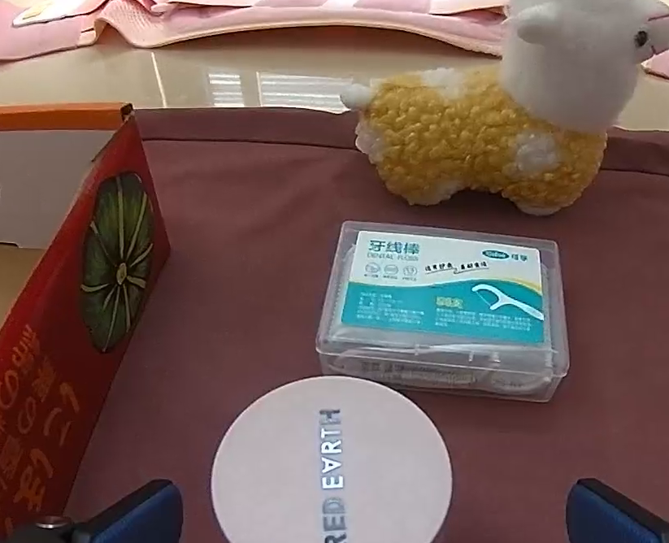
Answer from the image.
<question>Please determine whether the spot at pixel column 388, row 302 is closer to the camera than the maroon cloth at column 234, row 293.</question>
<answer>yep</answer>
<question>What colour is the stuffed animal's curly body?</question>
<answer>Its curly body is mustard yellow with white patches.</answer>
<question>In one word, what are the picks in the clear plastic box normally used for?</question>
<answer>Flossing</answer>
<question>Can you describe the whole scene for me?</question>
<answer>A plush toy, a clear box of dental floss picks and a pale pink round container marked RED EARTH sit on a maroon cloth. On the left is an open red box with a green, round plant-like picture on its side. Some pink fabric lies on a shiny beige surface at the back, and dark gripper tips show at the bottom edge.</answer>
